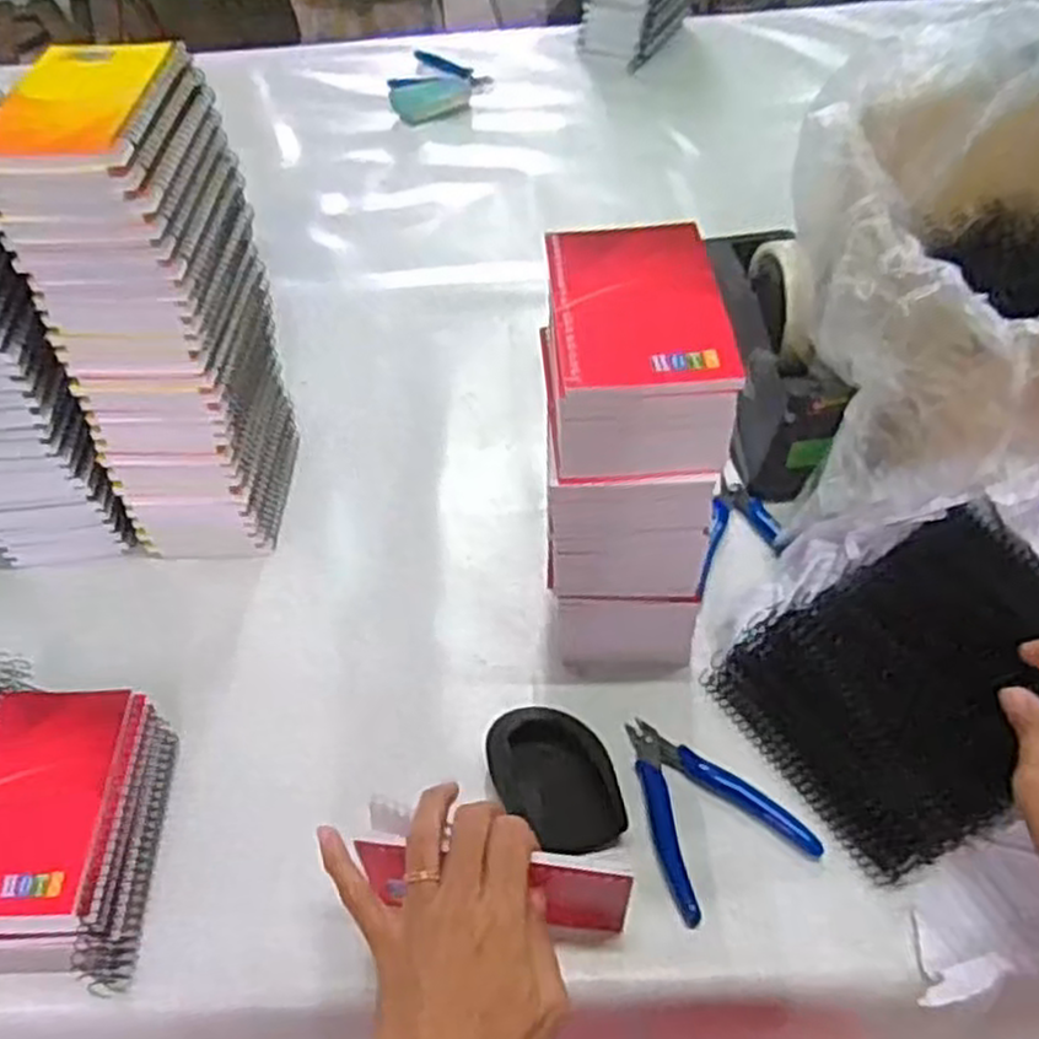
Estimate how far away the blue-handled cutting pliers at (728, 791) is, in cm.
52.2
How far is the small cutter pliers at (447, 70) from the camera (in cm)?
107.1
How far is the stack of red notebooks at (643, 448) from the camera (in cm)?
53.8
